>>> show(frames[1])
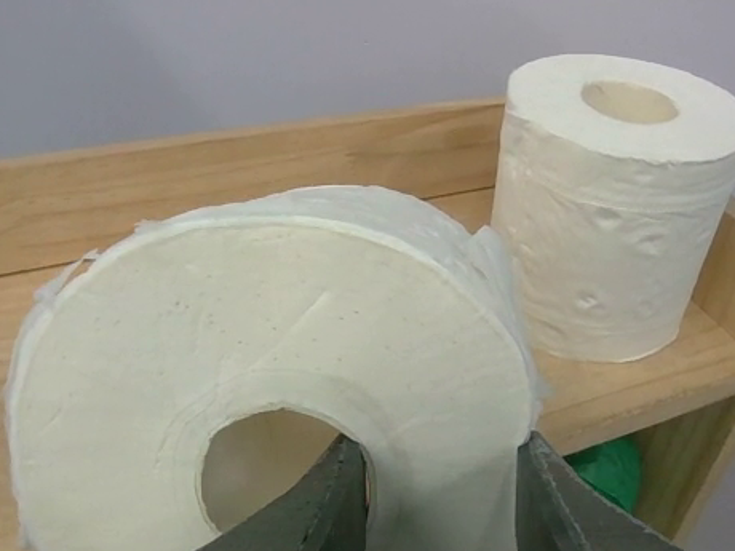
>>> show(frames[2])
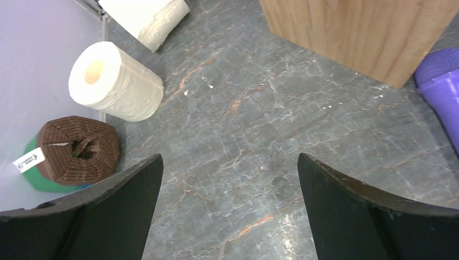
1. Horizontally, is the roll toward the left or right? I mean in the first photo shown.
Right.
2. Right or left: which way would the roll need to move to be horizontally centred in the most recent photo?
Right.
